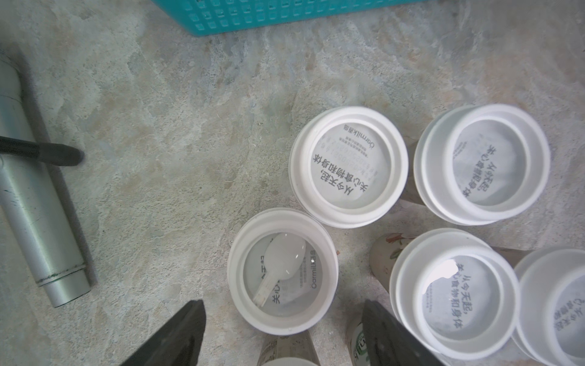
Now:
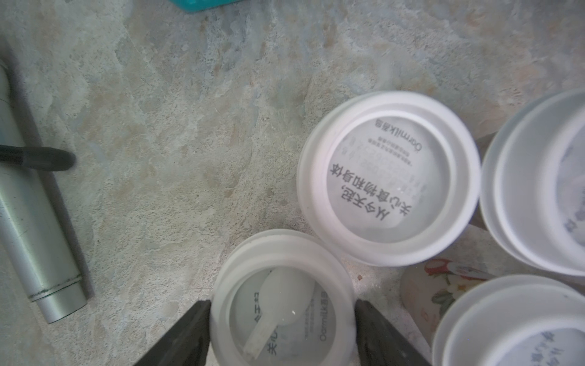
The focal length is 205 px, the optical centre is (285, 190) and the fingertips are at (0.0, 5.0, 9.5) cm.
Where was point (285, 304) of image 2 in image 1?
[285, 261]
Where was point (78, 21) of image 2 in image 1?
[93, 35]
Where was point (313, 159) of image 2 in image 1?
[300, 151]
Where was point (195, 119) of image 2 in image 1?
[199, 122]
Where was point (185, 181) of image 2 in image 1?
[189, 175]
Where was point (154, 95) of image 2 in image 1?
[163, 102]
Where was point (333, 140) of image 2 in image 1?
[315, 137]
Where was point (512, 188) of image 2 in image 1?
[431, 169]
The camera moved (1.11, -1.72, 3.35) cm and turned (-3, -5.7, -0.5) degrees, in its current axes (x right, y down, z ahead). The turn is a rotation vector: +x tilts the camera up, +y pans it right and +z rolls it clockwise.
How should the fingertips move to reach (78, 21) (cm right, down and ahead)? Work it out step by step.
Same point in image 1: (93, 35)
Lens distortion: small
With the camera's turn undone = (93, 35) rotated by (3, 5.7, 0.5) degrees = (123, 30)
Disparity in x = 123 - 78 = 45 px
Pixels from centre = 123 - 285 = -162 px
Depth = (focal length * move right - pixels from centre * move ahead) / disparity = (205 * 1.11 - (-162) * 3.35) / 45 = (227.55 - (-542.7)) / 45 = 770.25 / 45 = 17.1 cm
Right of the camera ≈ -17.2 cm
Down from the camera ≈ -13.3 cm
From the fingertips = (right, down, depth) - fingertips = (-17.2, -13.3, 17.1) - (0.0, 5.0, 9.5) = (-17.2, -18.3, 7.6) cm
Would the fingertips close on that exact spot? no
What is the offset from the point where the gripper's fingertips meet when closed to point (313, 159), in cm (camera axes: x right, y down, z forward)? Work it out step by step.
Same point in image 1: (300, 151)
Lens distortion: small, but non-square pixels can throw off triangulation
Estimated depth ≈ 8.8 cm
Right of the camera = (x - centre x) * depth / focal length = (313 - 285) * 8.8 / 205 = 1.2 cm
Down from the camera = (y - centre y) * depth / focal length = (159 - 190) * 8.8 / 205 = -1.3 cm
From the fingertips = (right, down, depth) - fingertips = (1.2, -1.3, 8.8) - (0.0, 5.0, 9.5) = (1.2, -6.3, -0.7) cm
Would the fingertips close on that exact spot? no
